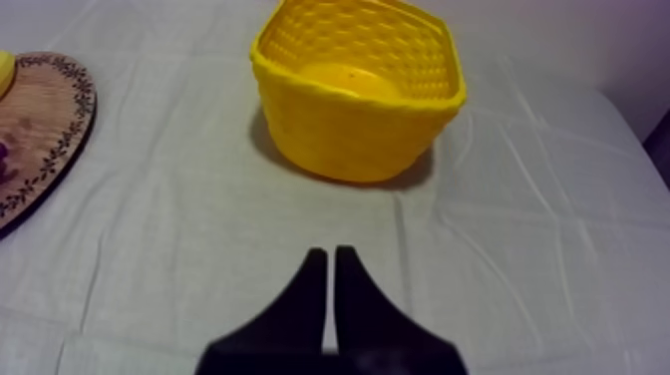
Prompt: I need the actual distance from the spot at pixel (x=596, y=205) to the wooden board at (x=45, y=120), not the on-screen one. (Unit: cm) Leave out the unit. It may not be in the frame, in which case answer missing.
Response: 65.2

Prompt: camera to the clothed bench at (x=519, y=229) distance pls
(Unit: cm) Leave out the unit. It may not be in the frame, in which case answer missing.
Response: 36.3

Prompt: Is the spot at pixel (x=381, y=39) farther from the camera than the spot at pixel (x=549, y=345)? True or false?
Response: True.

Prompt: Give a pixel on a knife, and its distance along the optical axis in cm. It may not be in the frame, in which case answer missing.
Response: missing

